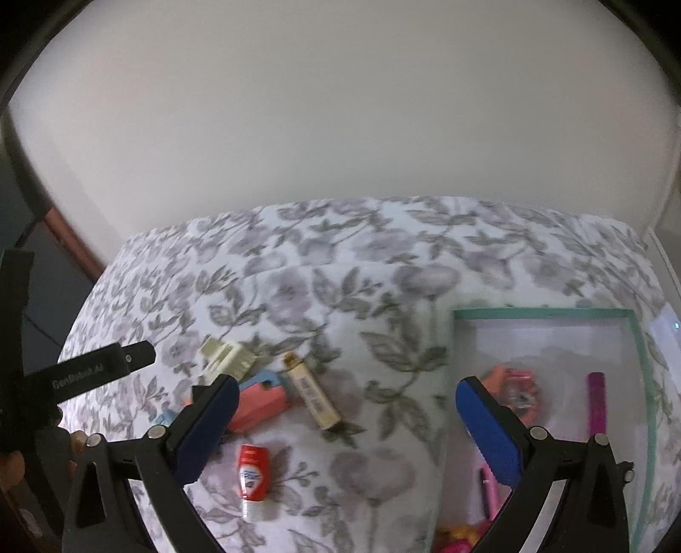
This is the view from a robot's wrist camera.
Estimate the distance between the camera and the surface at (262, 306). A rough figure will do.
30 centimetres.
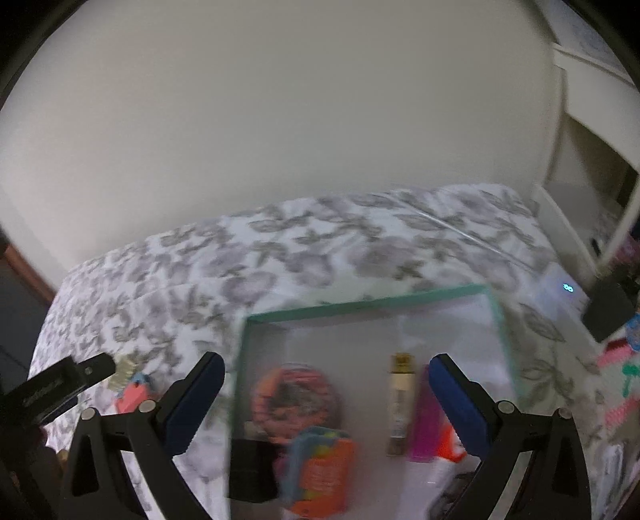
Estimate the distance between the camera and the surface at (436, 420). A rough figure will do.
15 centimetres.
